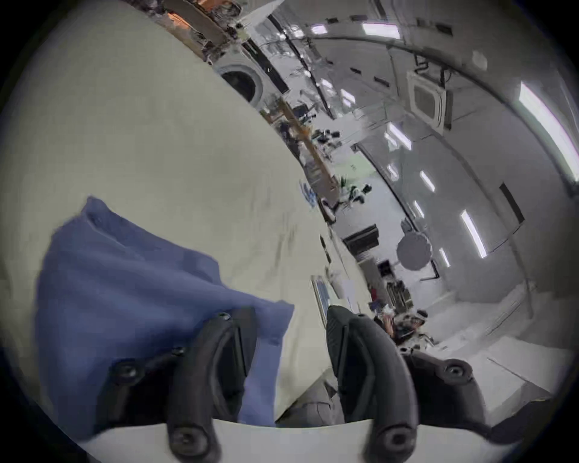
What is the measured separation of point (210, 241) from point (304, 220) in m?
0.481

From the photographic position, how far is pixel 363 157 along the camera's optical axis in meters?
5.218

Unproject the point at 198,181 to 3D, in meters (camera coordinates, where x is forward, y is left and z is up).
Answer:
(0.235, 0.140, 0.078)

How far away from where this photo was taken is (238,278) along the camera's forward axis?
233 millimetres

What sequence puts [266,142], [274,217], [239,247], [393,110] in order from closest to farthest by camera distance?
[239,247] < [274,217] < [266,142] < [393,110]

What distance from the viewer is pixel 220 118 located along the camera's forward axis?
1.271 feet

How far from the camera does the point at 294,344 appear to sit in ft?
0.877

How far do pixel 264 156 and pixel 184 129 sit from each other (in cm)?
36.4

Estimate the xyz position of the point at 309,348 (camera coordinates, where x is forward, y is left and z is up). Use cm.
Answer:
(30.0, -4.1, -24.0)

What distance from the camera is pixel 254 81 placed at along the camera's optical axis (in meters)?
1.021

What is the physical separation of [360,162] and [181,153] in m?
5.990

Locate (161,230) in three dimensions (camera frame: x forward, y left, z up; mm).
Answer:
(153, 138, 1)

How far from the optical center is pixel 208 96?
0.374 meters

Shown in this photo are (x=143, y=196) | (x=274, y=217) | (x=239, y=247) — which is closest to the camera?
(x=143, y=196)

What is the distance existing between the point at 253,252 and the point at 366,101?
8.581 meters

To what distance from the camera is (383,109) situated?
207.58 inches

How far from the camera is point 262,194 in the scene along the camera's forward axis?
425 millimetres

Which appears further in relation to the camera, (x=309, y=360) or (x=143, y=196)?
(x=309, y=360)

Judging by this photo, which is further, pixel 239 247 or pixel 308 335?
pixel 308 335

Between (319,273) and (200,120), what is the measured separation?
54.6 centimetres

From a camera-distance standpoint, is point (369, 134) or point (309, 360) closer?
point (309, 360)

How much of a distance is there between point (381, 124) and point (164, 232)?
8.483 meters

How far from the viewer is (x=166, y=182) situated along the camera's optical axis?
17.6cm
